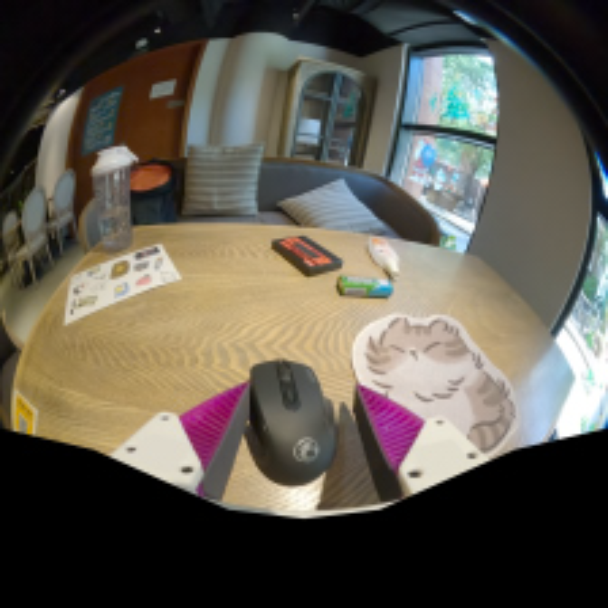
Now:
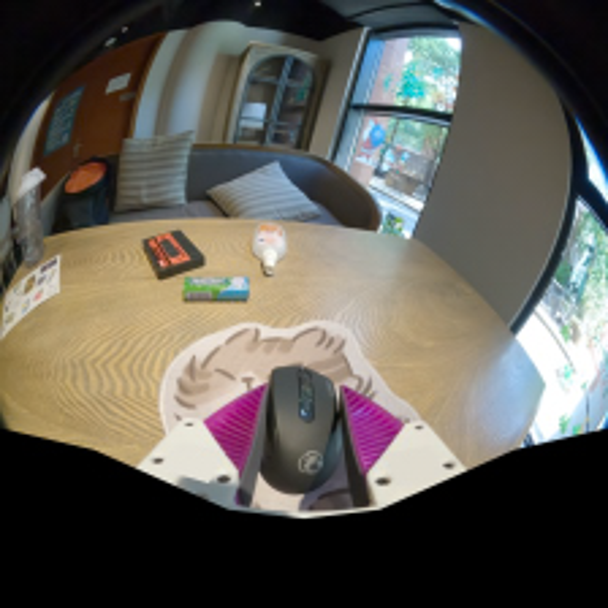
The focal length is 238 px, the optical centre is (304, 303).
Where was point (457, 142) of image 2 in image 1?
[503, 165]
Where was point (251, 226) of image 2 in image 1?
[359, 238]
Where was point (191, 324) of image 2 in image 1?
[355, 313]
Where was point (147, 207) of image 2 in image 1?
[219, 214]
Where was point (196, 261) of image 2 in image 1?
[336, 264]
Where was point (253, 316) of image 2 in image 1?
[398, 309]
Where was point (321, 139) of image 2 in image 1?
[374, 157]
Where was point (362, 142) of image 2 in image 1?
[413, 161]
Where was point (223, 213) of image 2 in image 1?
[297, 225]
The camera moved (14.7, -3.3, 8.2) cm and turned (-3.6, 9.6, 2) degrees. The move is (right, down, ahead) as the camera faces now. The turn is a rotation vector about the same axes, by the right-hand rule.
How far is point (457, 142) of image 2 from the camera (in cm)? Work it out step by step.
In image 1: (503, 165)
Lens distortion: too large to triangulate
Depth ≈ 69.4 cm
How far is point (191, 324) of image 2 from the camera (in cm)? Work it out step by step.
In image 1: (355, 313)
Lens distortion: too large to triangulate
Depth ≈ 25.3 cm
